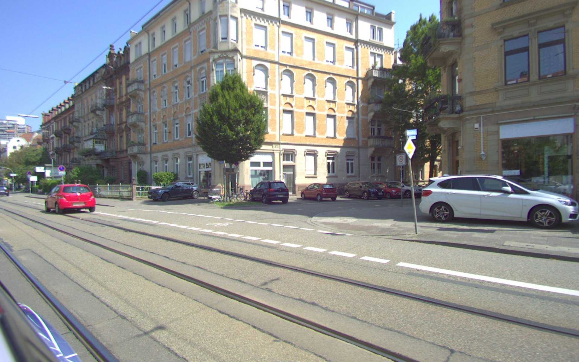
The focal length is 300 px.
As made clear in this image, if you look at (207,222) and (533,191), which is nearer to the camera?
(533,191)

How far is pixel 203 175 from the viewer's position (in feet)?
100

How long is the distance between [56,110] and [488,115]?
82.0 m

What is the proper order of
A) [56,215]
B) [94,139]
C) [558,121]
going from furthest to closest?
[94,139] > [56,215] > [558,121]

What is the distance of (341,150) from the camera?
32.3 m

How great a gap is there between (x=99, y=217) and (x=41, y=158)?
63.2m

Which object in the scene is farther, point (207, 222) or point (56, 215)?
point (56, 215)

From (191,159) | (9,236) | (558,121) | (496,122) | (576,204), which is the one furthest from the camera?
(191,159)

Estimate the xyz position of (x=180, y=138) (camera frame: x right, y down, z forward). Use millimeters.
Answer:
(-10950, -4304, 31634)

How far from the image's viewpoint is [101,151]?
4474cm

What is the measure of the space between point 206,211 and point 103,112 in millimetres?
39566

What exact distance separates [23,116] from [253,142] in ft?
90.2

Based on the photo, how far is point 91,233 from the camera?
901 centimetres

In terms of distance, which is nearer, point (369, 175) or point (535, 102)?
point (535, 102)

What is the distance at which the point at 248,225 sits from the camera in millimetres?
10580

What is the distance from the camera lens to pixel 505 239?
713cm

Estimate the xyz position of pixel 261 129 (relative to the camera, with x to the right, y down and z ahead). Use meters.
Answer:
(-1.67, -3.41, 20.95)

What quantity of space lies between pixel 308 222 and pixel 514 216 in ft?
21.4

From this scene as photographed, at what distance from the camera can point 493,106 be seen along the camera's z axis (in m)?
13.5

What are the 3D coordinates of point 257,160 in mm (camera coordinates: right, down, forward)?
(-2587, -1732, 28036)

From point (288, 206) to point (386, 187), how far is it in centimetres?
1217

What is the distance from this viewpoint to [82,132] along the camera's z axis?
53858mm

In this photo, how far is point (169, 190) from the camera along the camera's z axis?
24349 millimetres
